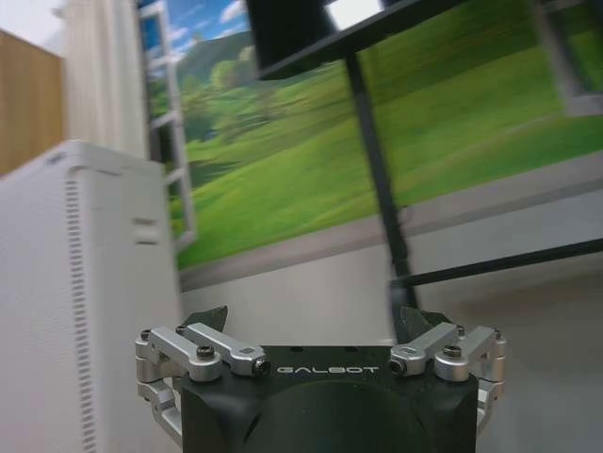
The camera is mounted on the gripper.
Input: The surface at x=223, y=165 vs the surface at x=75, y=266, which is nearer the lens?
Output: the surface at x=75, y=266
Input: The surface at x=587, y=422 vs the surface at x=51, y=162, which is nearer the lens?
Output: the surface at x=587, y=422
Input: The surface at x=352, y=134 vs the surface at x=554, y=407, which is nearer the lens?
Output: the surface at x=554, y=407
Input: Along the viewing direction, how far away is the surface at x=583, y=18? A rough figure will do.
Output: about 33 inches
